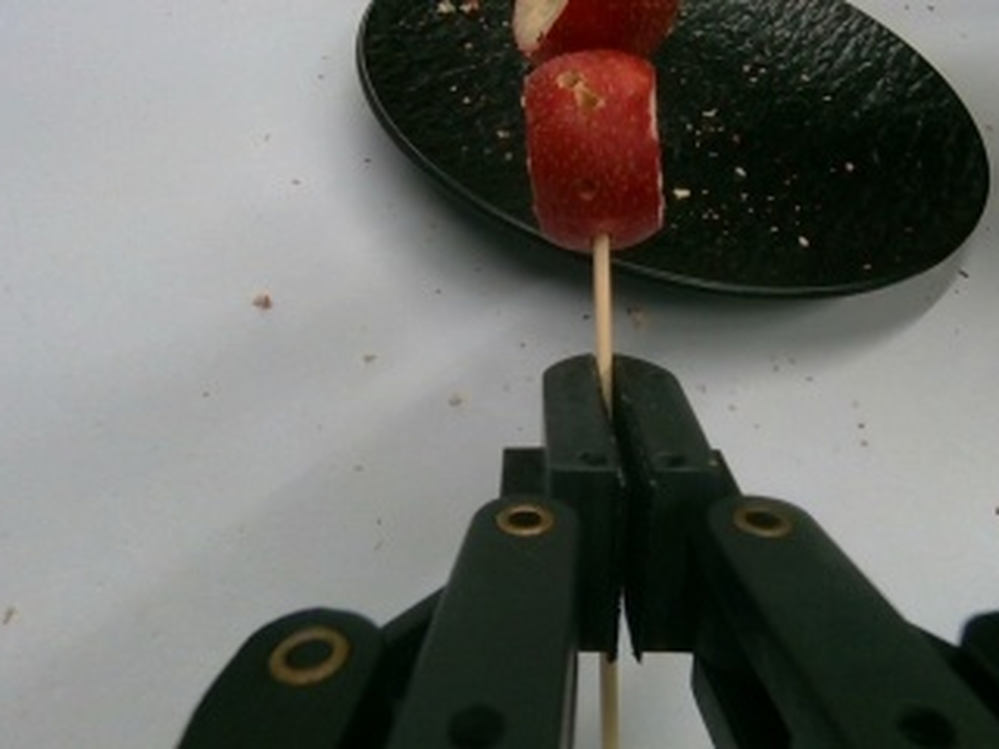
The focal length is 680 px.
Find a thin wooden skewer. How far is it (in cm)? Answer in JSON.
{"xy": [610, 706], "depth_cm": 8.9}
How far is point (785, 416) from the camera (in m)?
0.172
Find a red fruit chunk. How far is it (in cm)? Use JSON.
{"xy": [591, 120], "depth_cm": 9.4}
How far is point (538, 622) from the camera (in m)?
0.057
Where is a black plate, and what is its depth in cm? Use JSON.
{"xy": [825, 163], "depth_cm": 22.4}
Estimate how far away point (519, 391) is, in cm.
16.6
